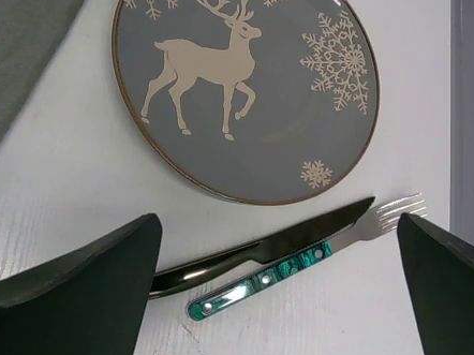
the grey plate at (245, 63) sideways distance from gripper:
2.7 cm to the left
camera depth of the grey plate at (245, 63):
32.5 cm
